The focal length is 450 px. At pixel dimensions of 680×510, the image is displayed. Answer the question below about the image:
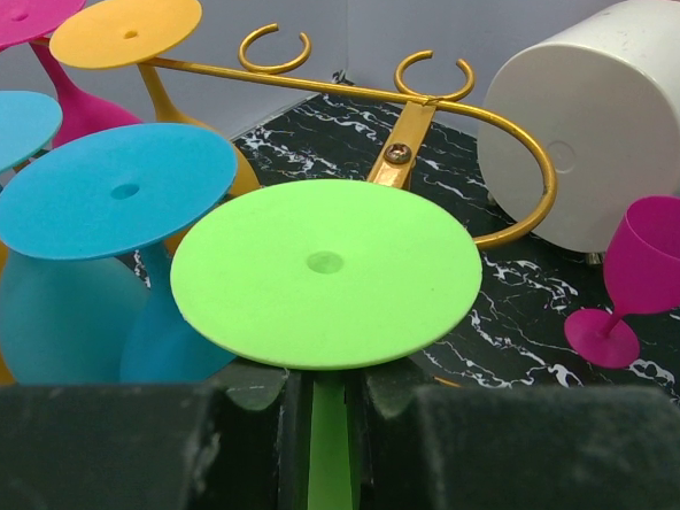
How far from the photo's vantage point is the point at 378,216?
123mm

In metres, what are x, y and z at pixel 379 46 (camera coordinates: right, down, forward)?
(0.076, -0.400, 0.859)

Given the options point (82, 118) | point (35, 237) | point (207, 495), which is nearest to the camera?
point (207, 495)

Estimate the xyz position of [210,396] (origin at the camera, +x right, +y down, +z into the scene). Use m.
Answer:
(-0.011, 0.012, 0.038)

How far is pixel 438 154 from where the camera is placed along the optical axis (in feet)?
2.40

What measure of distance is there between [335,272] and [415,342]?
1.08 inches

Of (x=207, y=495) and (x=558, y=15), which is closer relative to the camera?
(x=207, y=495)

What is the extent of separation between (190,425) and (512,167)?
0.58 m

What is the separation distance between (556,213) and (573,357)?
0.17 meters

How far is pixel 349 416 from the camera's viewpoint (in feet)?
0.33

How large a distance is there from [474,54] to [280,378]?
2.537 ft

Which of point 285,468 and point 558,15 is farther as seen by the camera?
point 558,15

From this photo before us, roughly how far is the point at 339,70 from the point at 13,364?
34.05 inches

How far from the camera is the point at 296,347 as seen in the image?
0.286ft

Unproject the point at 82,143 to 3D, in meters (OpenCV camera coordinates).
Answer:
(-0.094, -0.041, 0.161)

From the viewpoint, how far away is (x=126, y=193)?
5.85 inches

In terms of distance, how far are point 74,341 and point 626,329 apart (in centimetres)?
52.0

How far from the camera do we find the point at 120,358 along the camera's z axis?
0.714ft

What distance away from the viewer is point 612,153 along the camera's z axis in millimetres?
447

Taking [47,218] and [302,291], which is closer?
[302,291]

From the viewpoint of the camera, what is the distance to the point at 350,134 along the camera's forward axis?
77.6 centimetres

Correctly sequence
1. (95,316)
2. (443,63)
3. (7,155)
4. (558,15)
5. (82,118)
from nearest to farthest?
1. (7,155)
2. (95,316)
3. (82,118)
4. (558,15)
5. (443,63)

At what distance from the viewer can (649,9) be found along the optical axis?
465mm
